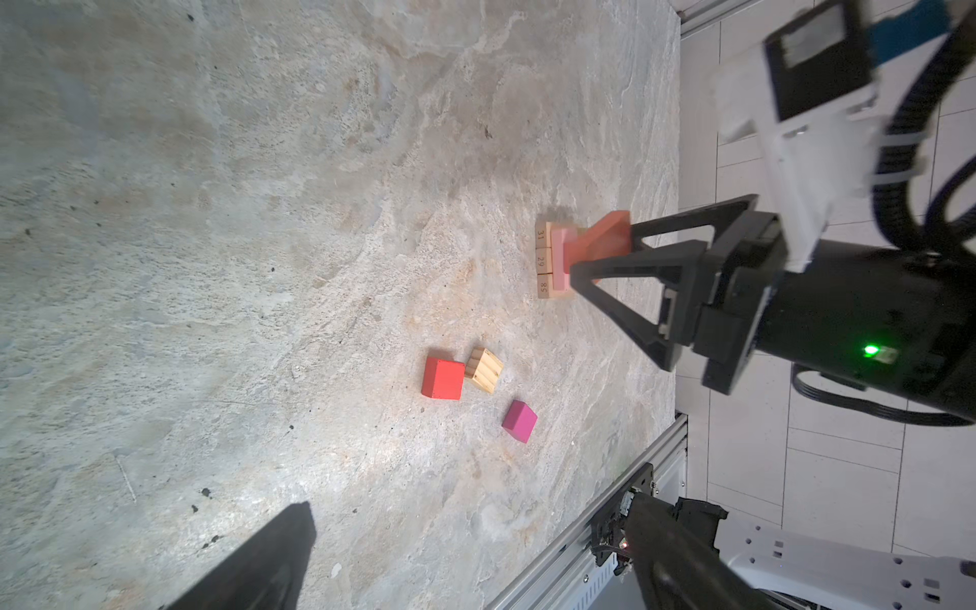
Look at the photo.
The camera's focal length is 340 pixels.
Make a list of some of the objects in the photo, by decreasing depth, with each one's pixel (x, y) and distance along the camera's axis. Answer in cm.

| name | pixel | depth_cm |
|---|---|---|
| pink block | [559, 236] | 38.1 |
| wooden block | [544, 281] | 37.4 |
| wooden block | [542, 232] | 37.3 |
| wooden block | [543, 258] | 37.2 |
| pink block | [520, 421] | 34.8 |
| wooden block | [483, 367] | 30.6 |
| red cube | [443, 379] | 27.6 |

